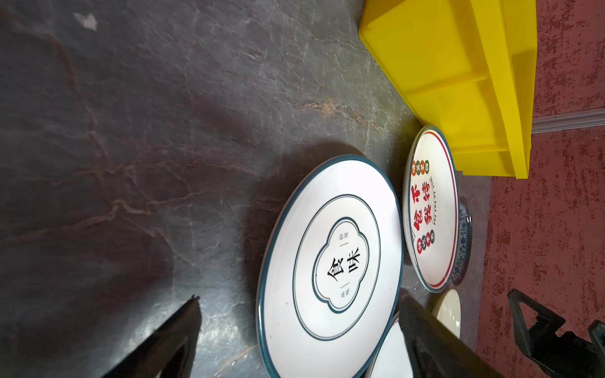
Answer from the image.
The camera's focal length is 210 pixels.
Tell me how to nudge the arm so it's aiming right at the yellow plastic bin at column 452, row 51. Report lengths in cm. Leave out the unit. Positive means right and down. (13.5, -10.4)
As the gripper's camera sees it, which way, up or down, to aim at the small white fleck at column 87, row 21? up
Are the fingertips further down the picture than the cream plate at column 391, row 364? no
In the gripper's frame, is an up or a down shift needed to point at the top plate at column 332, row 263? down
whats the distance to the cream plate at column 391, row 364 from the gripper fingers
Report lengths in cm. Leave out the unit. 24.9
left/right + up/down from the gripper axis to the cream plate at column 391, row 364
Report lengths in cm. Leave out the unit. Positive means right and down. (11.3, 20.7)
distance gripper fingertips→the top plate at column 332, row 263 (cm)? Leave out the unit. 9.2
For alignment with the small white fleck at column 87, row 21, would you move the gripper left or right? left
